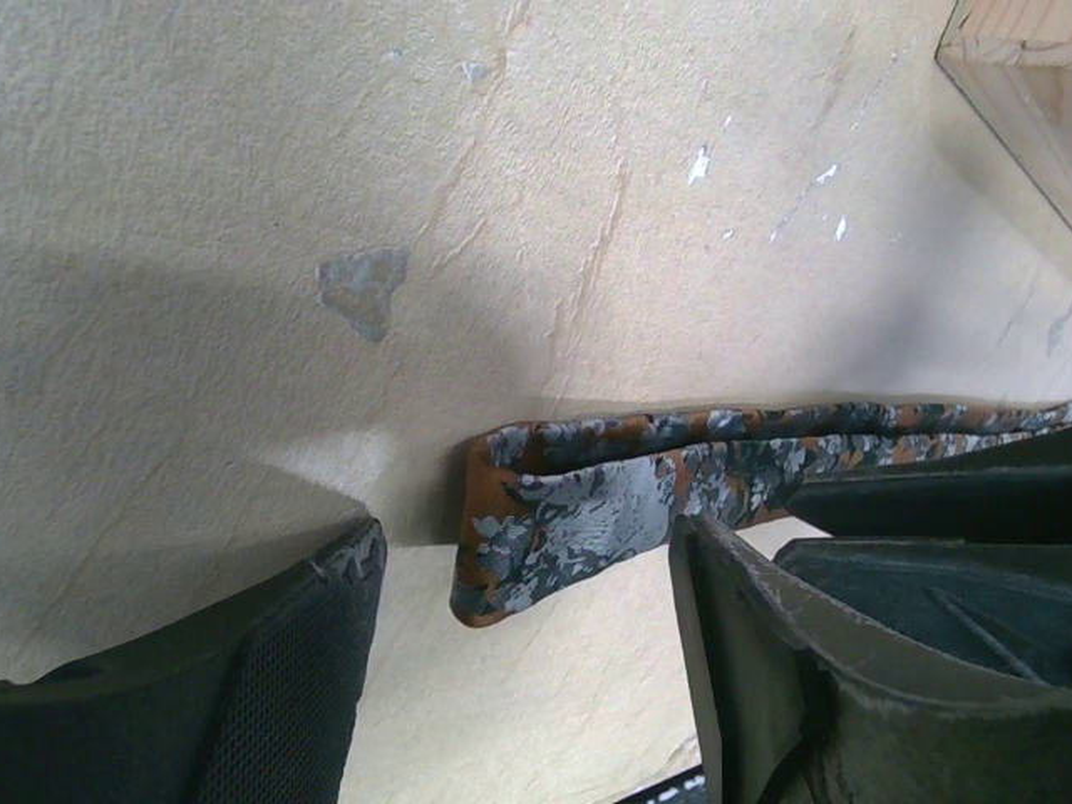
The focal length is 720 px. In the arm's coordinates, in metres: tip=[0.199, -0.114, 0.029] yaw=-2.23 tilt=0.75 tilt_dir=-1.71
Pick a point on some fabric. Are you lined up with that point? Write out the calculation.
Fabric: pixel (580, 486)
Going straight down, the gripper lands at: (523, 516)
Error right in the image: about 0.016 m
Error up in the image: about 0.000 m
Image right, in the arm's axes = (cos(yaw), sin(yaw)) = (cos(-2.23), sin(-2.23)) = (-0.612, -0.790)
Image up, in the arm's axes = (-sin(yaw), cos(yaw)) = (0.790, -0.612)
Move = error right * image right + error up * image up = 0.016 * (-0.612, -0.790) + 0.000 * (0.790, -0.612) = (-0.010, -0.013) m
New position = tip + move = (0.199, -0.114) + (-0.010, -0.013) = (0.189, -0.127) m
Length of the move = sqrt((-0.010)^2 + (-0.013)^2) = 0.016 m
Lined up (within 0.02 m)? 0.016 < 0.02, so yes
